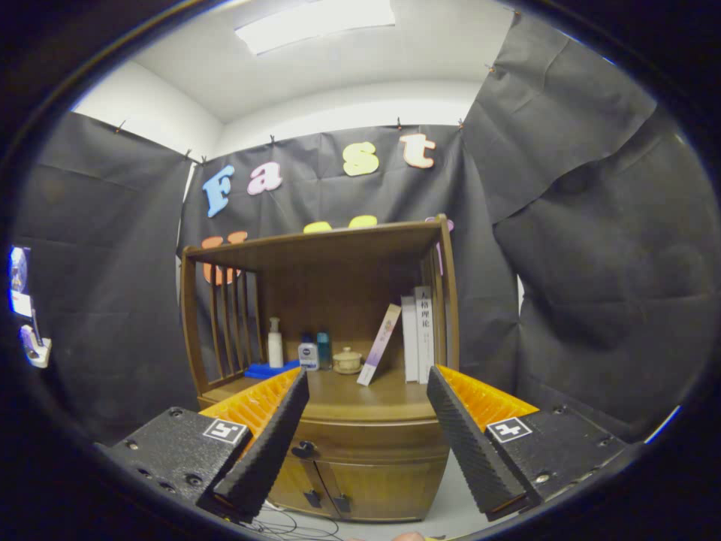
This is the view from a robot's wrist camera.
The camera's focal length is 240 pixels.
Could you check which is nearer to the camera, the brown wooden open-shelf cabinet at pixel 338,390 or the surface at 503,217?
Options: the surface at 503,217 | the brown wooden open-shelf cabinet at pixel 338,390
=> the brown wooden open-shelf cabinet at pixel 338,390
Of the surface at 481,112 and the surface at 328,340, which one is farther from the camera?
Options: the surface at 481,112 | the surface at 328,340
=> the surface at 481,112
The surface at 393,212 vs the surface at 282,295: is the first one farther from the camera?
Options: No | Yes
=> Yes
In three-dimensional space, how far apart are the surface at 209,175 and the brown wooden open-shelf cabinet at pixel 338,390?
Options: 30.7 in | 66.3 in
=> 66.3 in
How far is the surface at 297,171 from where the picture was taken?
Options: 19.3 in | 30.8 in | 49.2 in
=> 49.2 in
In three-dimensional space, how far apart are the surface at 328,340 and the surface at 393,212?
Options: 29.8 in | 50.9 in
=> 29.8 in
